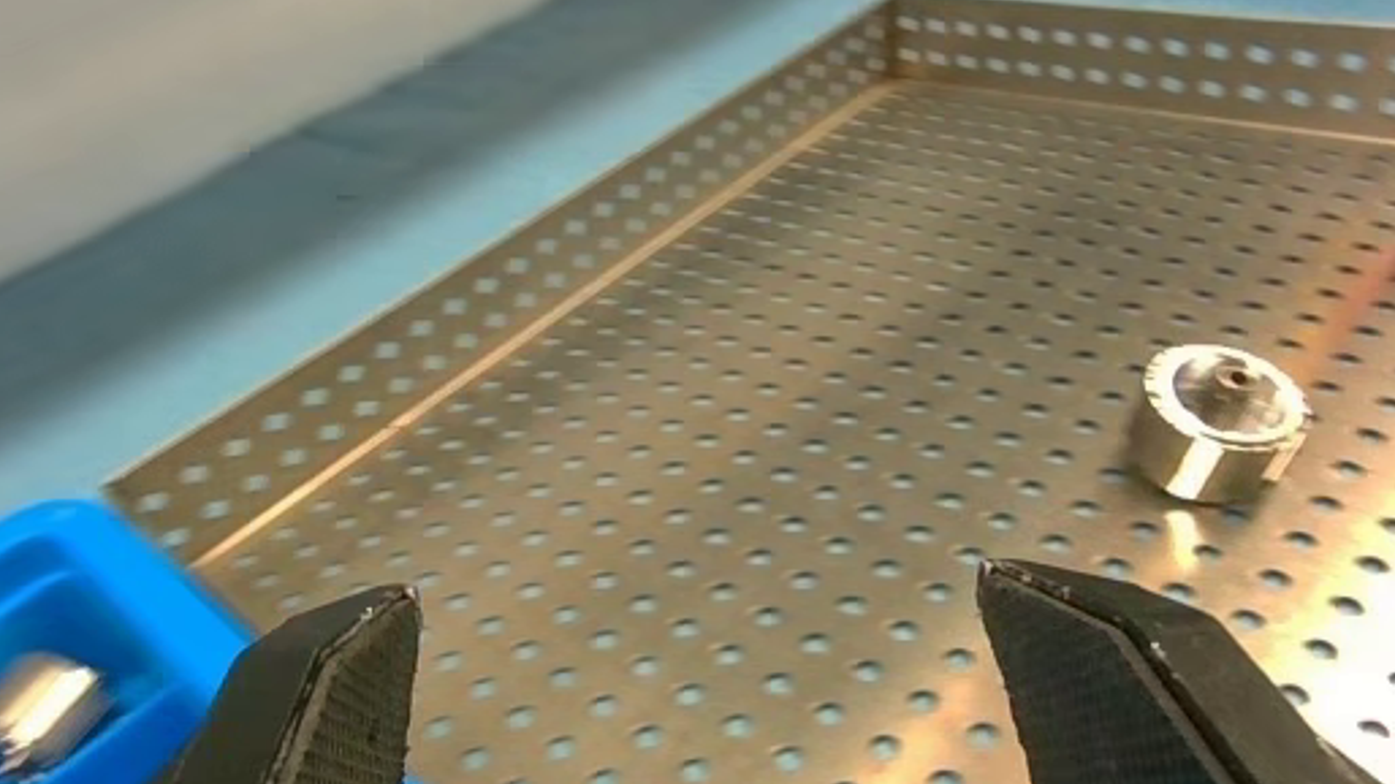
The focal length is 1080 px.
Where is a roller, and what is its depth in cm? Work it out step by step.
Position in the image: (1219, 416)
Edge pixels: (1195, 503), (1240, 352)
Apparent span = √((1240 − 1195)² + (503 − 352)²) = 158 px
Physical span ≈ 4.0 cm
Depth = focal length × physical span ÷ apparent span = 1080 × 4.0 ÷ 158 = 27.3 cm
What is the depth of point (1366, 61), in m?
0.364
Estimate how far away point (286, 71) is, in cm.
58.3
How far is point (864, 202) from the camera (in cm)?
40.7
